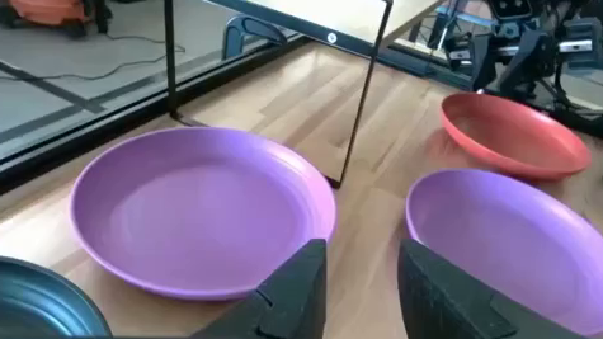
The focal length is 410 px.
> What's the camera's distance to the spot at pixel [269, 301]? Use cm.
approx. 6.9 cm
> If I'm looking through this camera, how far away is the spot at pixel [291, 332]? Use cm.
approx. 6.0 cm
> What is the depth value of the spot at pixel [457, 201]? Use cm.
approx. 41.2 cm
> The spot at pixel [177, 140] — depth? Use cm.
approx. 38.7 cm
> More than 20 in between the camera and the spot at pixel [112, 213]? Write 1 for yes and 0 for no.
0
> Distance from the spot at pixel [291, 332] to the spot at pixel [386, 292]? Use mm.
approx. 263 mm
